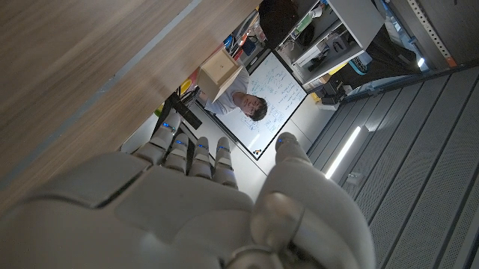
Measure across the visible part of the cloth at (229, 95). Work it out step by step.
Actual size ≈ 41.0 cm
Endpoints: (212, 112), (248, 78)
Apparent size = sqrt((248 - 212)^2 + (112 - 78)^2) = 50 px
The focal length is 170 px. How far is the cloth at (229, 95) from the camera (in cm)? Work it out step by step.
Depth = focal length * actual size / apparent size = 170 * 41.0 / 50 = 139.4 cm
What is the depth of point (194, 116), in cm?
59.1
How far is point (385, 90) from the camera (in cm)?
219.9
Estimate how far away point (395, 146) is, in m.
1.578
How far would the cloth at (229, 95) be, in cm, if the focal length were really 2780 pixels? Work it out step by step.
Depth = focal length * actual size / apparent size = 2780 * 41.0 / 50 = 2279.6 cm
